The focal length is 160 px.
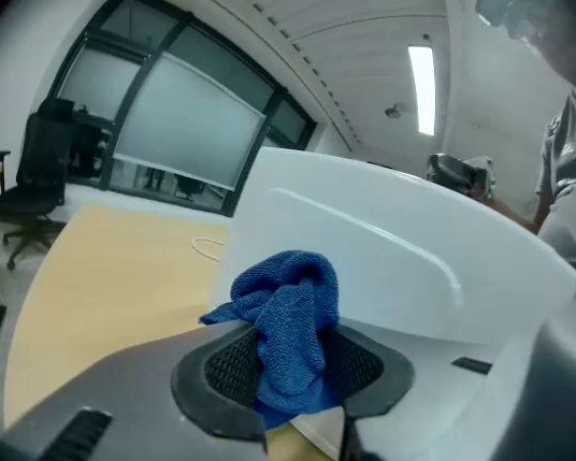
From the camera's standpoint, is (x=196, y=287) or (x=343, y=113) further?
(x=343, y=113)

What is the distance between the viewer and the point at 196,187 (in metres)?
2.161

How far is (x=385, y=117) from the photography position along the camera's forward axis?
2210 mm

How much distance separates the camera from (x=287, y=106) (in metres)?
2.498

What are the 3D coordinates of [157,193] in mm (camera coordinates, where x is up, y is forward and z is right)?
(498, 1816, -1725)

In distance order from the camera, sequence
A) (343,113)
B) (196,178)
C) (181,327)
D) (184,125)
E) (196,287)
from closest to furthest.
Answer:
(181,327) < (196,287) < (184,125) < (196,178) < (343,113)

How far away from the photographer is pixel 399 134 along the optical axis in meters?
2.420

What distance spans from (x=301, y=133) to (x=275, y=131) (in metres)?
0.720

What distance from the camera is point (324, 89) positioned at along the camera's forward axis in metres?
2.226

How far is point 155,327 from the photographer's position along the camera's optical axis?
0.176 metres

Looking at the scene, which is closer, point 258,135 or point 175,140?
point 175,140

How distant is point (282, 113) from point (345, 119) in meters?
1.363

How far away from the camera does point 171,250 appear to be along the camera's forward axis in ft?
1.227

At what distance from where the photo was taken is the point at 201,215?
2230 millimetres

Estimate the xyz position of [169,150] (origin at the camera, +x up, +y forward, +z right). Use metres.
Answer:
(0.999, 1.671, -1.472)

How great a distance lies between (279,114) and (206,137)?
132.9 cm

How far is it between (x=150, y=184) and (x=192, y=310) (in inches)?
90.40

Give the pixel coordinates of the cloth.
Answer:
[288,325]
